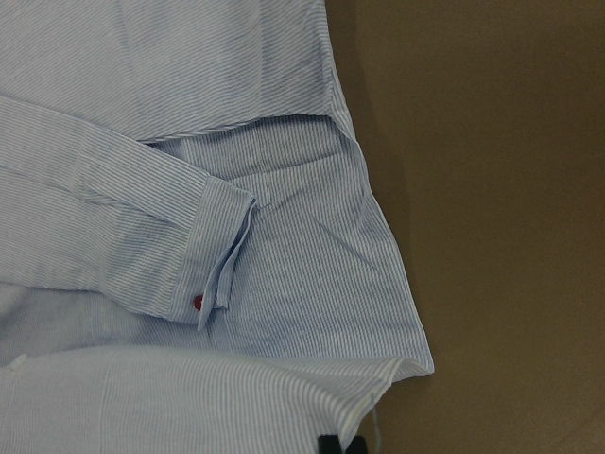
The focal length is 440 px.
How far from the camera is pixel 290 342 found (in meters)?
0.32

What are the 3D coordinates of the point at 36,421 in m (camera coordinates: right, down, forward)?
(-0.158, 0.116, 0.257)

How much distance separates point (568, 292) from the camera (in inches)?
10.69

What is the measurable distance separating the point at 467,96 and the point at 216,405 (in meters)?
0.23

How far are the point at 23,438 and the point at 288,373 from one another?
170 millimetres

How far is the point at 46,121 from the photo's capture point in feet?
1.23

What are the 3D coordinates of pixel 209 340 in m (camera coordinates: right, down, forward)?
(-0.076, 0.093, 0.354)

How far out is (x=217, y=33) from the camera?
0.31 meters

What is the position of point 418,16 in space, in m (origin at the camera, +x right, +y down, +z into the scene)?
(0.072, -0.132, 0.276)

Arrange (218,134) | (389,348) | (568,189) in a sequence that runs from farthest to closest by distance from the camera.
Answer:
(218,134) → (389,348) → (568,189)

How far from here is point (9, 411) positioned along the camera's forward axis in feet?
0.88

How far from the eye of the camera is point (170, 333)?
361 millimetres

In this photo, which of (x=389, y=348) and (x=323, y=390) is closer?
(x=323, y=390)

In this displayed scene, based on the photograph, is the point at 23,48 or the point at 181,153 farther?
the point at 23,48

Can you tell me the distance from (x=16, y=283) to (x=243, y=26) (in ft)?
1.03

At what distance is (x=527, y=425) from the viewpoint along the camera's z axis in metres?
0.29

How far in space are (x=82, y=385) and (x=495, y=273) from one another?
265 mm

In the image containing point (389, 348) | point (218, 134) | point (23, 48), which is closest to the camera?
point (389, 348)

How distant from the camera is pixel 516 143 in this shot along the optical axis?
0.27 meters

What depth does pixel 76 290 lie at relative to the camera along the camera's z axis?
389mm

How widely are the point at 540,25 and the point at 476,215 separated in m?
0.12

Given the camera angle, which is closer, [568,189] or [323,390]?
[323,390]

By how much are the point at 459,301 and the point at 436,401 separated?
0.07 m
